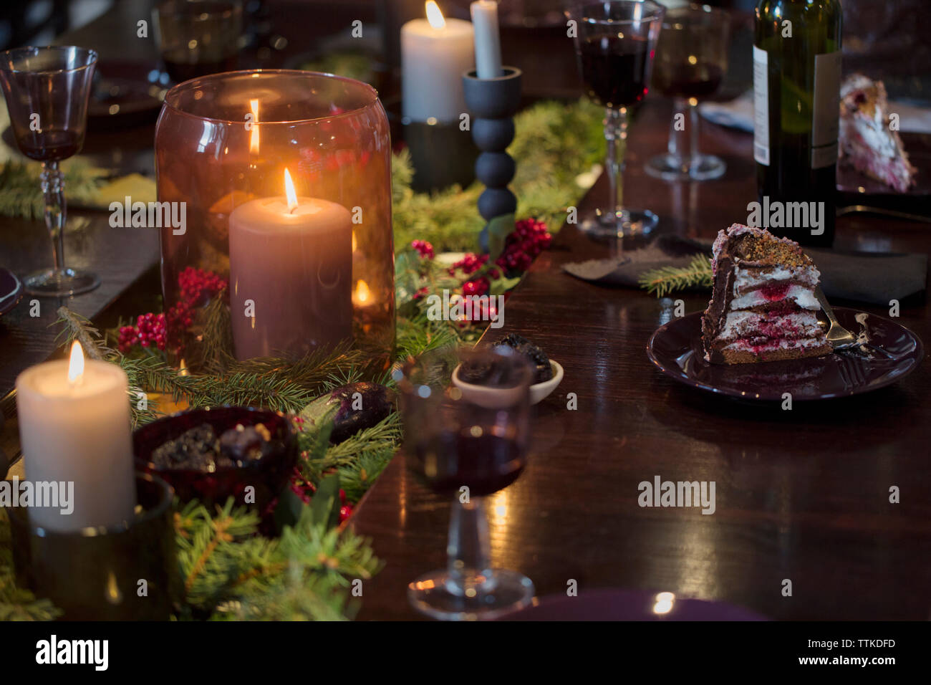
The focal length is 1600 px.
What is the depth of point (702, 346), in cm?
118.5
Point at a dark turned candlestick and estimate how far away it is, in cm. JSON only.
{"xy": [493, 139], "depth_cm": 149.8}
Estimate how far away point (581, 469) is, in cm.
106.2
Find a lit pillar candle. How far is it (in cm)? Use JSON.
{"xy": [289, 274], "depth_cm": 120.7}
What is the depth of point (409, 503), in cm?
103.1
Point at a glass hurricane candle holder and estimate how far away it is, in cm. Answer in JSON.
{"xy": [276, 218], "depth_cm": 120.5}
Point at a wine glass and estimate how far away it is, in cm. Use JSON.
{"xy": [468, 471], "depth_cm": 92.0}
